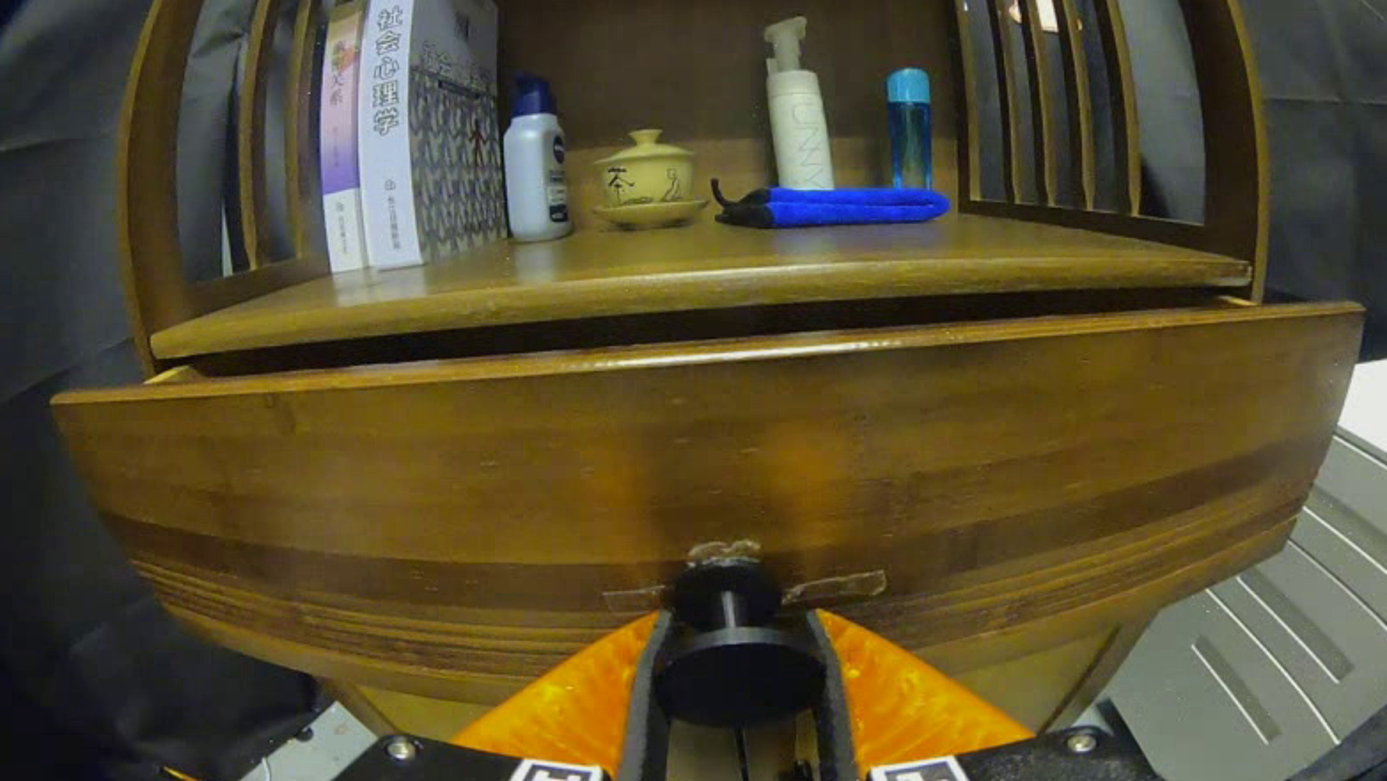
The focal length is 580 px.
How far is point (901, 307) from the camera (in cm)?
19.5
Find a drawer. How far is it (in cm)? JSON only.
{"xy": [722, 458], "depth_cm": 13.0}
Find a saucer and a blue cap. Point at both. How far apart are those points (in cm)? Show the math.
Saucer: at (650, 215), depth ≈ 38.4 cm
Blue cap: at (534, 96), depth ≈ 34.2 cm
Offset across the image ≈ 12.4 cm
Depth offset = 38.4 − 34.2 = 4.2 cm
Total distance = √(offset across the image² + depth offset²) = √(12.4² + 4.2²) = 13.1 cm
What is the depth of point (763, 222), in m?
0.344
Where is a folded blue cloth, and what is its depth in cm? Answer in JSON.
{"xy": [834, 206], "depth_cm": 34.2}
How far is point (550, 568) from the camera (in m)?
0.138
